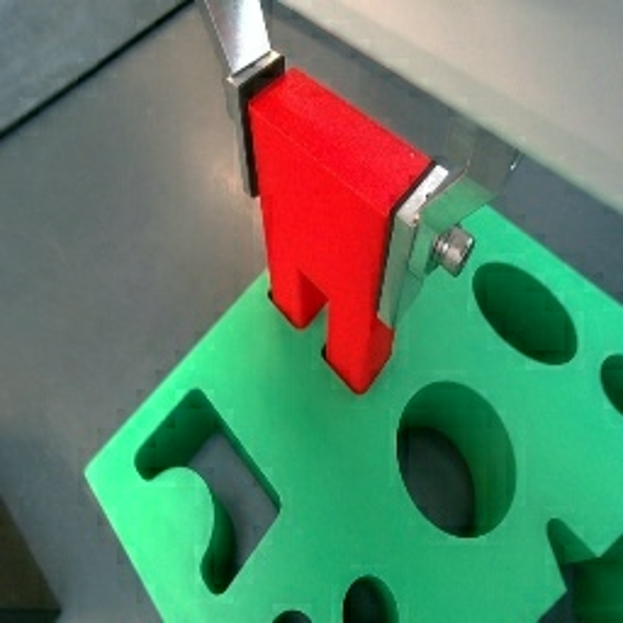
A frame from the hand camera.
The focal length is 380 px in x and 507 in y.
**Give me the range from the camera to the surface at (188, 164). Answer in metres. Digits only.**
0.313

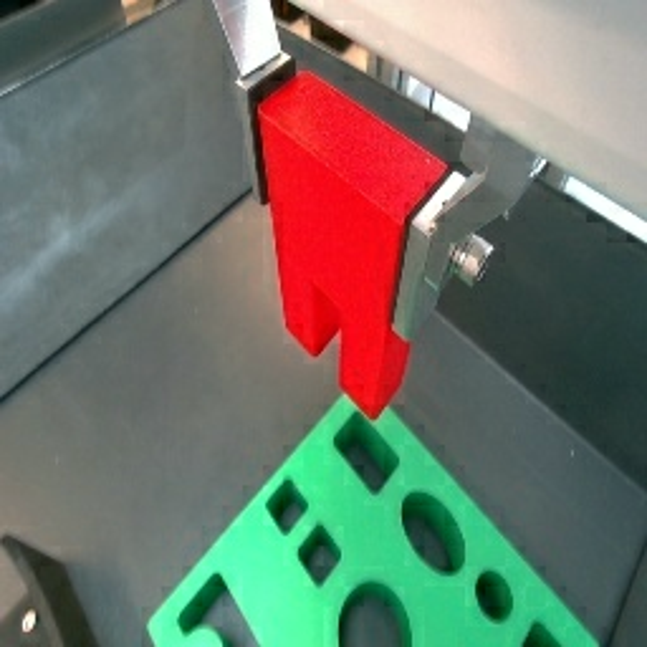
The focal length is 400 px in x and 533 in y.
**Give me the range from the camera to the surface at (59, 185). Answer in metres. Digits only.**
0.458

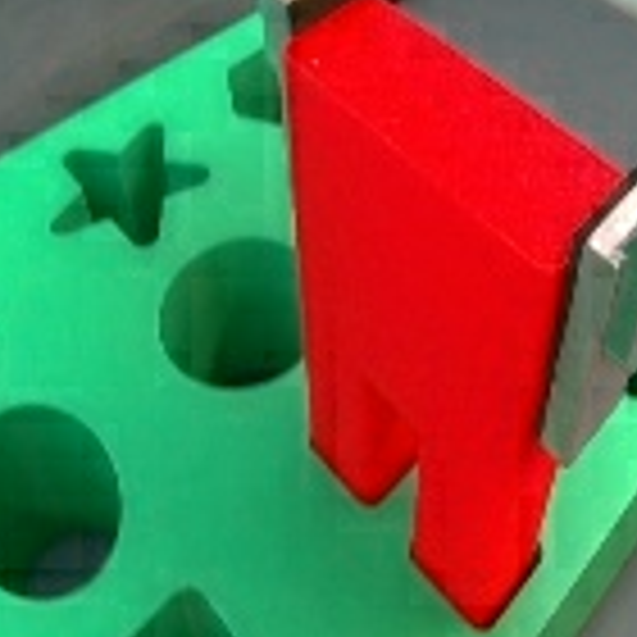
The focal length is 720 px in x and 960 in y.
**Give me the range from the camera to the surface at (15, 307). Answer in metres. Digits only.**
0.235

